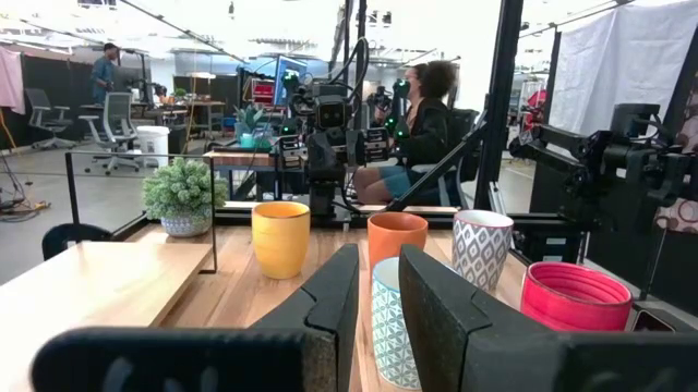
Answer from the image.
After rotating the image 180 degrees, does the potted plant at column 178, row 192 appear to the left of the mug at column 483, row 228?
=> No.
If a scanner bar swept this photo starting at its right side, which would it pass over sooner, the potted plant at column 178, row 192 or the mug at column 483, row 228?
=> The mug.
